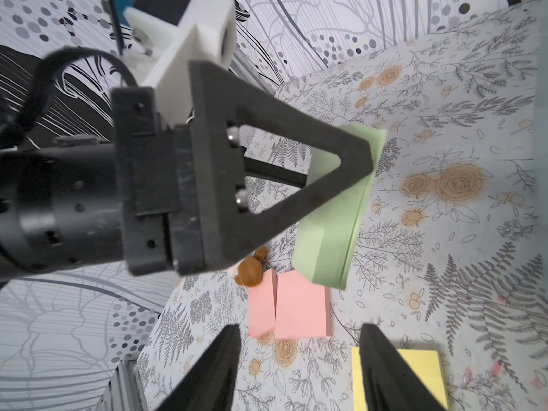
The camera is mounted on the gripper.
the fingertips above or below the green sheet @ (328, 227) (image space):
below
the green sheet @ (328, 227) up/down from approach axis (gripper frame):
up: 29 mm
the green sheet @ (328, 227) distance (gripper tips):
46 mm
